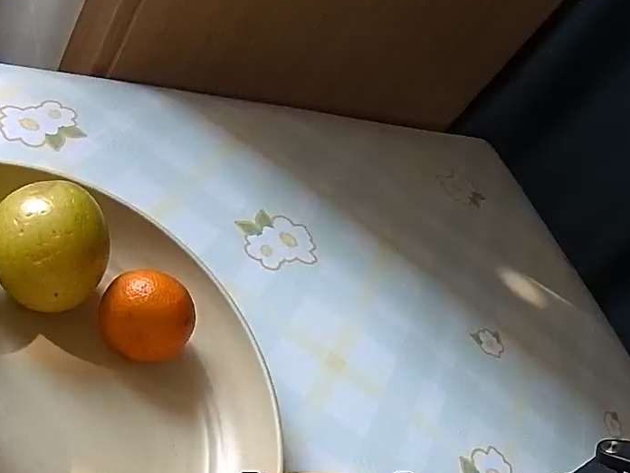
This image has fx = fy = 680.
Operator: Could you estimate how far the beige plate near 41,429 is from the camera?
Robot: 21.9 cm
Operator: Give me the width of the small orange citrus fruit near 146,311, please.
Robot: 3.6 cm
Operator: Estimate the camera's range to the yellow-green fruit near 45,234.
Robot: 21.6 cm
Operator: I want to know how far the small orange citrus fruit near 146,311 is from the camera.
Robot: 23.7 cm
